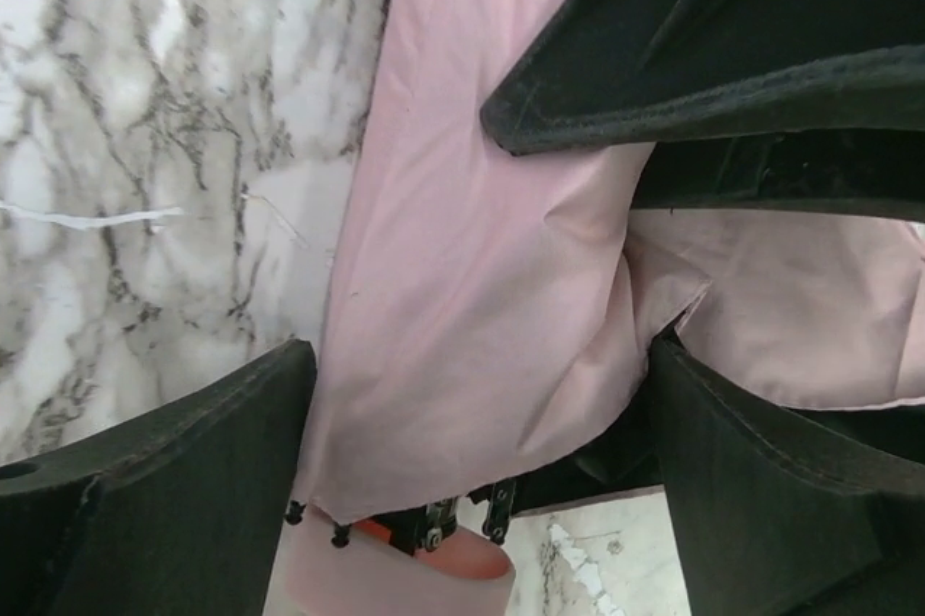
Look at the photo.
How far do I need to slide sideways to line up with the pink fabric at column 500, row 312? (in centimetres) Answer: 0.6 centimeters right.
